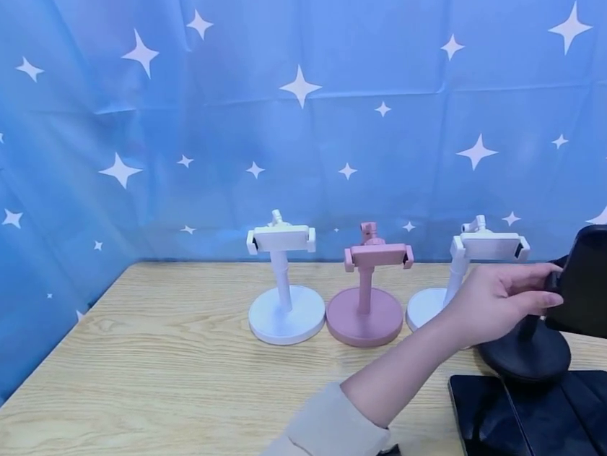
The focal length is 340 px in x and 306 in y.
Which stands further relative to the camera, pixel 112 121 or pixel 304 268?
pixel 304 268

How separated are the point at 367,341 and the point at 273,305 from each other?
166 mm

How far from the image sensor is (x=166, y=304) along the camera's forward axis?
0.618 m

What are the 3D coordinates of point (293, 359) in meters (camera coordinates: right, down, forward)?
(-0.014, 0.214, 0.499)

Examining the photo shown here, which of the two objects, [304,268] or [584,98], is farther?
[304,268]

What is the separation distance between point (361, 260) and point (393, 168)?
252 mm

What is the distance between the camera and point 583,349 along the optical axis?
1.470 ft

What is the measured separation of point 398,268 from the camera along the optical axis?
26.25 inches

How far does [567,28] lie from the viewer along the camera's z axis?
1.409 ft

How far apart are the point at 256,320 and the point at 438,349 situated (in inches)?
13.21

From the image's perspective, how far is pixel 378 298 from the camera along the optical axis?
0.558m

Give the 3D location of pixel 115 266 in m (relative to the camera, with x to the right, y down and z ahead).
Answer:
(-0.361, 0.083, 0.703)

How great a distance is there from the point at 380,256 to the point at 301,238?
0.311ft

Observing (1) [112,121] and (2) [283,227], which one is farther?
(1) [112,121]

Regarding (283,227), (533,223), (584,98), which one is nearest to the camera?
(283,227)

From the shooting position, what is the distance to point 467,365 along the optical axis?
1.465 feet

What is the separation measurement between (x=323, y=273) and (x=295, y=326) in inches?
6.54

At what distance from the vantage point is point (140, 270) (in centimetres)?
72.6

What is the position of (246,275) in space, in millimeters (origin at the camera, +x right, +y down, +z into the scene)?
(-109, 102, 674)

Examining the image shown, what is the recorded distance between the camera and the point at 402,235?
635mm

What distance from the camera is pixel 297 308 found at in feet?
1.820

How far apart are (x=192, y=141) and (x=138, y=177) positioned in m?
0.123

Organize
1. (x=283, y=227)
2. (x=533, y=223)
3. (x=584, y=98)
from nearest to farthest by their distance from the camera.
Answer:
(x=283, y=227), (x=584, y=98), (x=533, y=223)
